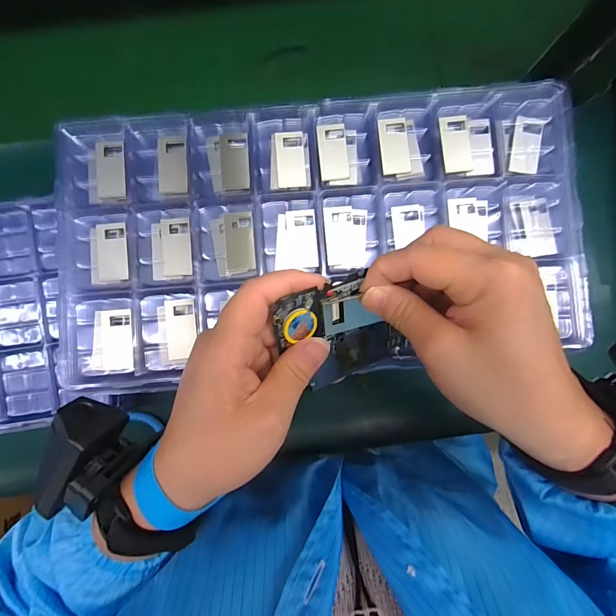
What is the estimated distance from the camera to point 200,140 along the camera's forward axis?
0.278m

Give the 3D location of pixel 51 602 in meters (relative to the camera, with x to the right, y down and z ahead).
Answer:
(-0.143, 0.164, 0.202)

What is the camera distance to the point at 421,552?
0.193 m

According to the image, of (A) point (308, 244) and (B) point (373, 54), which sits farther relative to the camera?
(B) point (373, 54)

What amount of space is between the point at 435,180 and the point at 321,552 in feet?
0.843

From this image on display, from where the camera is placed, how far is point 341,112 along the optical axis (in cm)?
28.0

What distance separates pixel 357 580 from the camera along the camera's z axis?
0.636 feet

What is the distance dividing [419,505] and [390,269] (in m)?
0.153

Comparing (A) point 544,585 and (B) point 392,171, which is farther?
(B) point 392,171

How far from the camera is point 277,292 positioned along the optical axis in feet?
0.589

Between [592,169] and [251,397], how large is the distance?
0.455 meters

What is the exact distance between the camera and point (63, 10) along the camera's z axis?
0.649 meters

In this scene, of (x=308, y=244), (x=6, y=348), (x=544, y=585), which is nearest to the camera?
(x=544, y=585)

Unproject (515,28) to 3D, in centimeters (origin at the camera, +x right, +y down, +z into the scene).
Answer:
(22.8, -30.7, 39.8)

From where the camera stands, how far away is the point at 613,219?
393 mm

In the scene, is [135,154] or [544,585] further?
[135,154]

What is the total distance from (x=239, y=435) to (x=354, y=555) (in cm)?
10.8

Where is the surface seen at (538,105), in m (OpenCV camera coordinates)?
(0.180, -0.159, 0.283)

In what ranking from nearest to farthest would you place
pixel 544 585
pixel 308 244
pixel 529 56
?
pixel 544 585 → pixel 308 244 → pixel 529 56

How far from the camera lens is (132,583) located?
8.27 inches

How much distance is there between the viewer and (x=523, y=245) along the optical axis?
0.280 metres

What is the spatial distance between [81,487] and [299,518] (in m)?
0.123

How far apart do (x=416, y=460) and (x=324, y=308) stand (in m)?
0.209
